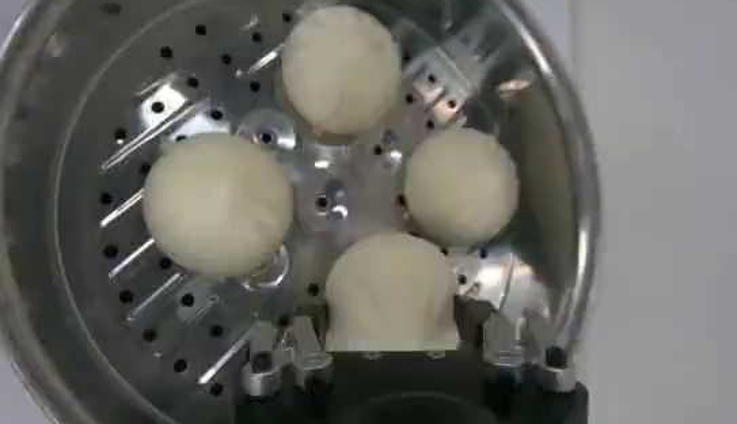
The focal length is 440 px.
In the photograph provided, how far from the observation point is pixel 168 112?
24.9 centimetres

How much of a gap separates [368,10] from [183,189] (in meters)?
0.174

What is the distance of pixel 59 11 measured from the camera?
175 millimetres

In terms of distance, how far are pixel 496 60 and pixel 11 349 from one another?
27.8cm

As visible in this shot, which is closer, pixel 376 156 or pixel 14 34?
pixel 14 34

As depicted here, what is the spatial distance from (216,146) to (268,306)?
0.095m

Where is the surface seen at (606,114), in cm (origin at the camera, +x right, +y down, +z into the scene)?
(27.8, -11.3, 50.9)

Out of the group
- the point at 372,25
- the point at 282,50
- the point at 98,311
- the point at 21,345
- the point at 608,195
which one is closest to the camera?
the point at 21,345

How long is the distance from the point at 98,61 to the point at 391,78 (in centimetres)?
15.7

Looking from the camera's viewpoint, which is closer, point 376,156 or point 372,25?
point 372,25

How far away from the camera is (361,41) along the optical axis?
237mm

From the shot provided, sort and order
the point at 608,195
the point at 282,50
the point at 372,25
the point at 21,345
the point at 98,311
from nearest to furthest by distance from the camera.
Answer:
the point at 21,345, the point at 98,311, the point at 372,25, the point at 282,50, the point at 608,195

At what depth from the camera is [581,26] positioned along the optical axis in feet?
1.835

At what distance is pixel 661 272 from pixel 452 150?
29.6 centimetres

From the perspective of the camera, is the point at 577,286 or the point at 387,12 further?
the point at 387,12

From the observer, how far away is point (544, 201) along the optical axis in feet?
0.878

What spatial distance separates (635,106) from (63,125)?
1.705ft

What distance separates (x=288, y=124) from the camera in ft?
0.889

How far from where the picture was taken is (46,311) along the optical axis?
7.52 inches

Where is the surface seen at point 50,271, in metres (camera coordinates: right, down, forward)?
(-0.147, 0.027, 0.205)

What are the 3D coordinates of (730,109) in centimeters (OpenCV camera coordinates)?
(37.6, -10.6, 44.7)

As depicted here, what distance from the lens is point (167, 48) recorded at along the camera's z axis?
256mm

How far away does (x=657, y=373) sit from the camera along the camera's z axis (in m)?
0.419
